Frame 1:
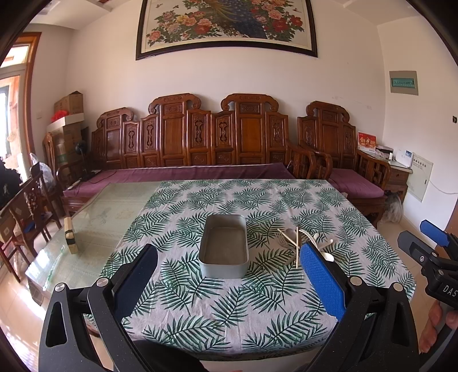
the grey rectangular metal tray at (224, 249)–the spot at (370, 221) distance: 4.7 ft
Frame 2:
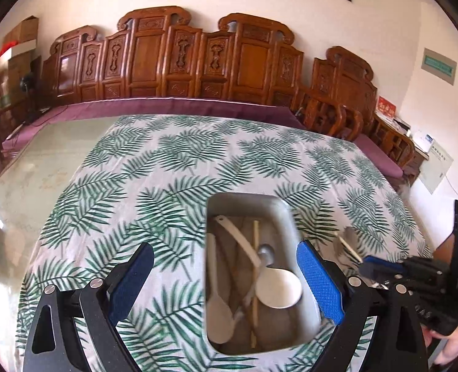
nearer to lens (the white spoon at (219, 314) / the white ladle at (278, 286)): the white spoon
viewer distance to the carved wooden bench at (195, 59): 3.3 ft
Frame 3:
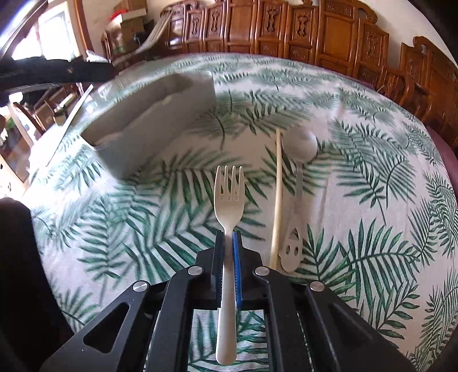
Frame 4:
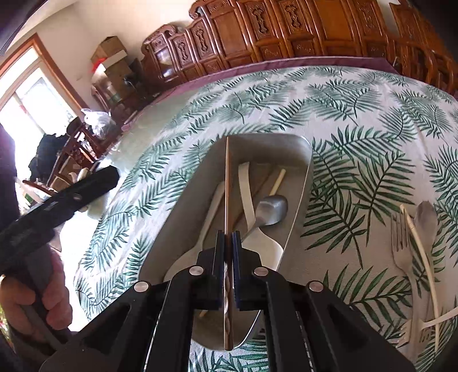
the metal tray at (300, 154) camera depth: 0.6 ft
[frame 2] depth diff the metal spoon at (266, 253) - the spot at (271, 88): -2.9 ft
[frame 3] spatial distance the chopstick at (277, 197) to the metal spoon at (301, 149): 0.2 ft
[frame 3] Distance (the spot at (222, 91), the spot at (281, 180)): 0.8 ft
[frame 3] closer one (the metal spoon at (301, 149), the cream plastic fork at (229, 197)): the cream plastic fork
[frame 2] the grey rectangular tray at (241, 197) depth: 0.9 ft
